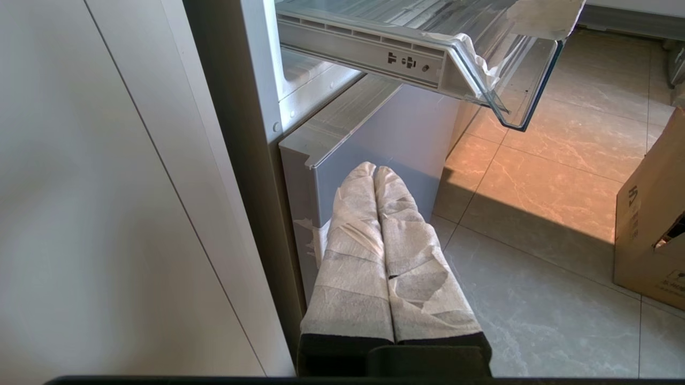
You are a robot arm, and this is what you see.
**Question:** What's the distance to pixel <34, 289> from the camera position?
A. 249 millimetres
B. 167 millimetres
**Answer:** A

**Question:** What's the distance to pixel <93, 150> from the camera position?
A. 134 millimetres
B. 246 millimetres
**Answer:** B

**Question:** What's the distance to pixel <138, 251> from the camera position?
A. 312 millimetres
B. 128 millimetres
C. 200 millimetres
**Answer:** A

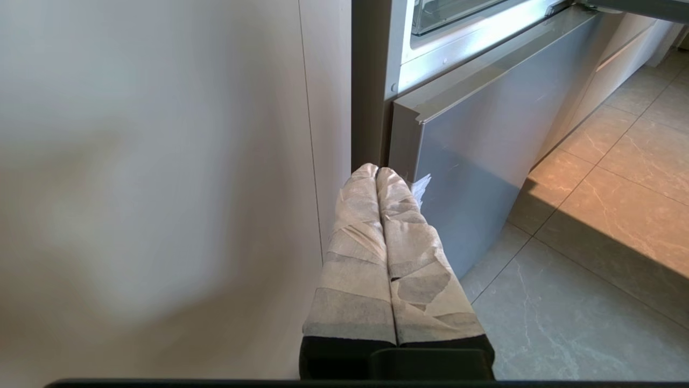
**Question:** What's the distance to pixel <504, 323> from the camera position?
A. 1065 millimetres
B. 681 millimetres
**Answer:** A

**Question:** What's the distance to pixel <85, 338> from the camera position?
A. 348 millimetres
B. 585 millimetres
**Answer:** A

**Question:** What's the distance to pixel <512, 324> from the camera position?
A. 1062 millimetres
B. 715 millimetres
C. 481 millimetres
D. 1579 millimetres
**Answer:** A

